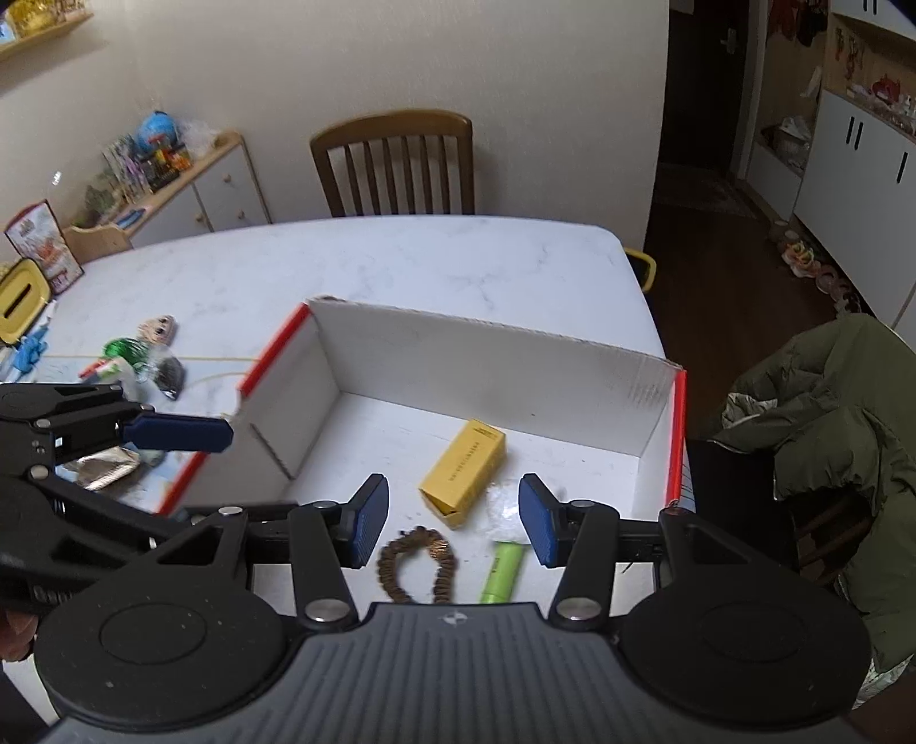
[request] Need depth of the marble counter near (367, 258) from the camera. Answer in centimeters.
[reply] 53.8 centimeters.
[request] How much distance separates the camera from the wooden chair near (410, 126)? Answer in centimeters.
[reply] 97.4 centimeters.
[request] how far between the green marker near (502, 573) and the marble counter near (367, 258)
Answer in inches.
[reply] 16.8 inches.
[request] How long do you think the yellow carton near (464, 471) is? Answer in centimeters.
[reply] 7.5 centimeters.
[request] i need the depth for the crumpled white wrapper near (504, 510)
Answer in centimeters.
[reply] 28.7 centimeters.
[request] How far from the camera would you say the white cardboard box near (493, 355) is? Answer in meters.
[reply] 0.294 meters.
